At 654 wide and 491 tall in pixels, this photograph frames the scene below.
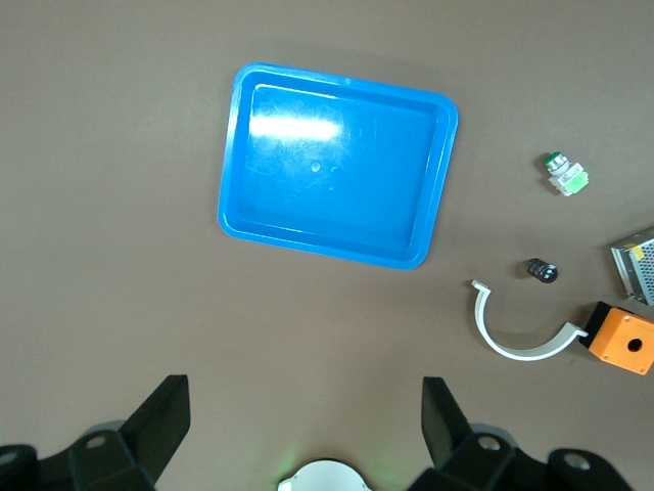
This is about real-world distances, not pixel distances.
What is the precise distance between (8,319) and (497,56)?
0.93 metres

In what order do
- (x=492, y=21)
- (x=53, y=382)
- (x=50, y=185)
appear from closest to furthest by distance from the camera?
(x=492, y=21) < (x=50, y=185) < (x=53, y=382)

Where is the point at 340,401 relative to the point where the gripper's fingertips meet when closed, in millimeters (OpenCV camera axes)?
(29, 206, 537)

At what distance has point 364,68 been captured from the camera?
23.13 inches

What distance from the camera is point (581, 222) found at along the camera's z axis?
612 millimetres

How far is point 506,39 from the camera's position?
56.6 centimetres

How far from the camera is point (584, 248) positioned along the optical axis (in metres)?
0.62

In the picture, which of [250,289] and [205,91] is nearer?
[205,91]

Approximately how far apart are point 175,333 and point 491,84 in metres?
0.65

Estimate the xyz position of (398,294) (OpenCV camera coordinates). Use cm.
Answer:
(11.2, 7.3, 65.5)

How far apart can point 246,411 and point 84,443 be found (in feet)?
2.19

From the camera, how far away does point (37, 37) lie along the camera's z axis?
1.999ft

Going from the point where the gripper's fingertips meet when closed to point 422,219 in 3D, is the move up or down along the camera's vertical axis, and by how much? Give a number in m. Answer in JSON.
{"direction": "up", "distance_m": 0.109}

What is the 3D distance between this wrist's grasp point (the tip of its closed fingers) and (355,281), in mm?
494

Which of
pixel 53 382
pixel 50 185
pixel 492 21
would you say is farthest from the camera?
pixel 53 382

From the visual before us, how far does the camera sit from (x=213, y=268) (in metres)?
0.67

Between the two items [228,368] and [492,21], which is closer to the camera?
[492,21]

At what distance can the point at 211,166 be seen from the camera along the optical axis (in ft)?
2.08

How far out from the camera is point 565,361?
0.66m

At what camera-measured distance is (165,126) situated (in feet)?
2.05

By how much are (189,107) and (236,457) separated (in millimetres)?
627

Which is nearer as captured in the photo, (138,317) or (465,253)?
(465,253)

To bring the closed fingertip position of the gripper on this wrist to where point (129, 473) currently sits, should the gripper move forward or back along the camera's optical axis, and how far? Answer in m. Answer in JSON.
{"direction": "back", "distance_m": 0.077}

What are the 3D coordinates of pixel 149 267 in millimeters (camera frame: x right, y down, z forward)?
(-309, 30, 674)

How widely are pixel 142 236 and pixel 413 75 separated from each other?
1.658ft

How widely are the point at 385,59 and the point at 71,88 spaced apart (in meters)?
0.49

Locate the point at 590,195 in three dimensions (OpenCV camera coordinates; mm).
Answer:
(399, -83, 603)
